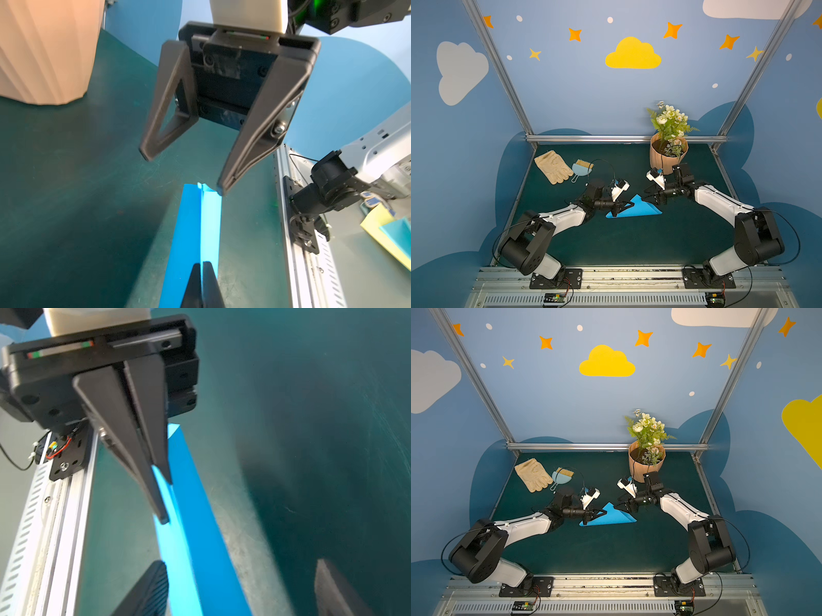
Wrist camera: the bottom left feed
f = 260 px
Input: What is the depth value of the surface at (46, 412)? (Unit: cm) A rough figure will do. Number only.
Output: 16
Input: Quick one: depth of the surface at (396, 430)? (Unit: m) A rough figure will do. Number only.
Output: 0.24
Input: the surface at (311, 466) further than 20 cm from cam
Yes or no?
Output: Yes.
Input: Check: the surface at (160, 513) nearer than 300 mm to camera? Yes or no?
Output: Yes.
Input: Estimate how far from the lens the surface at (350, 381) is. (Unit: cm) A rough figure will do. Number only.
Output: 29
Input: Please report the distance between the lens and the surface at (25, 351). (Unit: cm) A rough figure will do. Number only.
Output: 14
